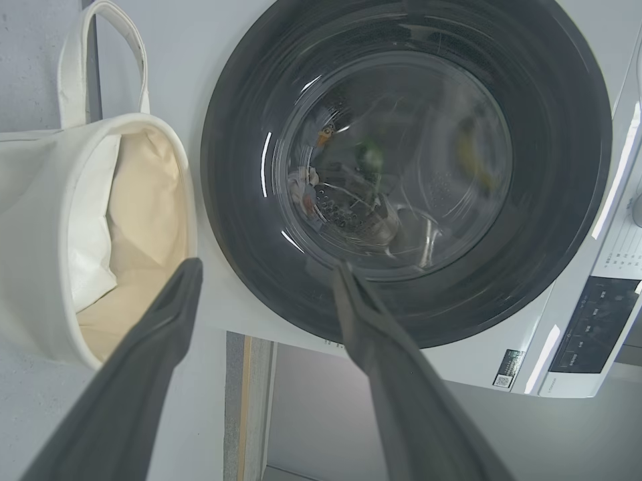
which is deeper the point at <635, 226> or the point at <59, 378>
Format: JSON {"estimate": "point at <59, 378>"}
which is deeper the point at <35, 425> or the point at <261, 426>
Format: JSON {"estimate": "point at <261, 426>"}
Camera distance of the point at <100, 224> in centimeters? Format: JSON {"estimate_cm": 45}
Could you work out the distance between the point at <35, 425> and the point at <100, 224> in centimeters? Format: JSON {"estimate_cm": 36}
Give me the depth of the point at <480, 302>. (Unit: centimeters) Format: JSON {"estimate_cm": 44}
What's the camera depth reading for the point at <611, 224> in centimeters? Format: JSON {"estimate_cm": 42}
